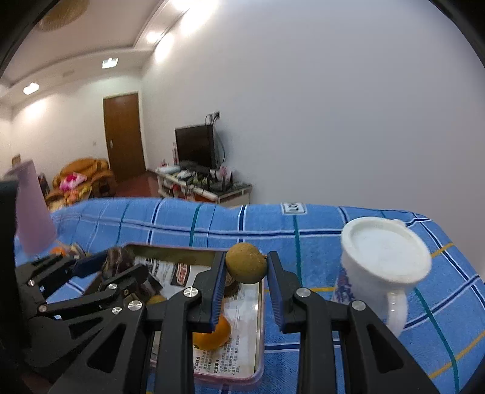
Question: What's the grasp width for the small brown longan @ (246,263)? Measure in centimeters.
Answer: 2.7 centimeters.

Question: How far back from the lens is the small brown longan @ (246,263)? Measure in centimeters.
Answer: 10.8 centimeters.

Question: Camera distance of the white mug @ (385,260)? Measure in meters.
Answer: 0.122 meters.

